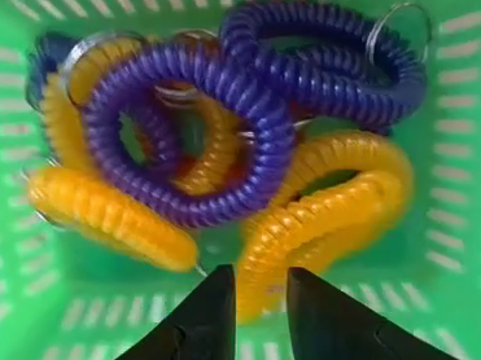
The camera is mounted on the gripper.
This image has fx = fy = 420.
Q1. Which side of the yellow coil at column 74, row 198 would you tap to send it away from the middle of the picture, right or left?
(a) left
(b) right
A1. (b)

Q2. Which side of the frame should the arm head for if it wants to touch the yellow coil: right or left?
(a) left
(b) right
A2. (a)

